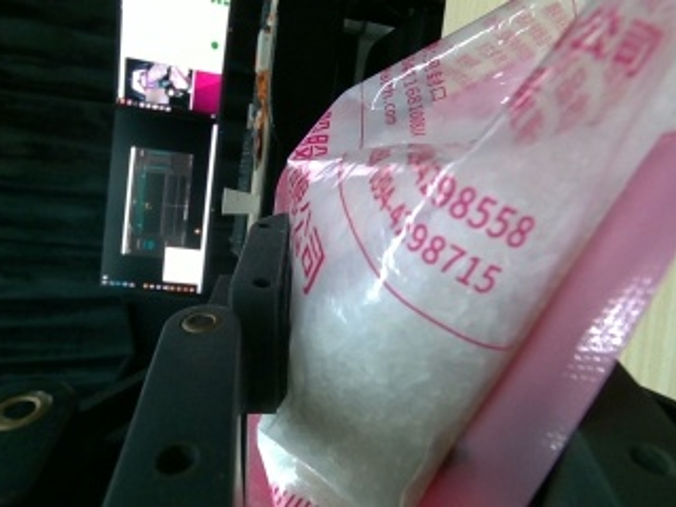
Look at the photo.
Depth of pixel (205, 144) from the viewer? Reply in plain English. The distance from the camera to pixel (205, 144) is 1569 mm.
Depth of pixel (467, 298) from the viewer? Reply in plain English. The distance from the camera to pixel (467, 298) is 66 mm.
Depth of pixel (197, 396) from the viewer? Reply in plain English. The distance from the camera to pixel (197, 396) is 60 mm.
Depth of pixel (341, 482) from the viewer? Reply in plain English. The distance from the camera to pixel (341, 482) is 79 mm.
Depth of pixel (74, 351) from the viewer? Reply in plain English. The distance from the camera to pixel (74, 351) is 1797 mm.
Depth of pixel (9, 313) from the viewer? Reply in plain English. The distance from the camera to pixel (9, 313) is 1741 mm.
